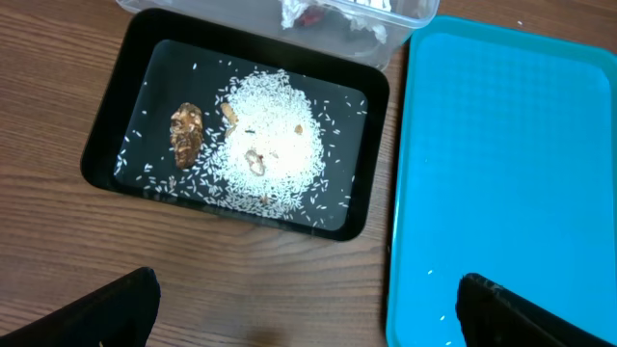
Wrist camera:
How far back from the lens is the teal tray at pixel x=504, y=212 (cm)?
Estimated at 36.8 centimeters.
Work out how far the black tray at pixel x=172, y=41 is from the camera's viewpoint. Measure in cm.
The camera is 34.3 centimeters from the black tray at pixel x=172, y=41.
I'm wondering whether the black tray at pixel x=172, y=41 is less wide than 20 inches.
Yes
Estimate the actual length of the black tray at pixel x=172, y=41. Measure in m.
Roughly 0.272 meters at its longest.
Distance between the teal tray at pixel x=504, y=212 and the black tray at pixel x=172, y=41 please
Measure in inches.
Best guess: 16.9 inches.
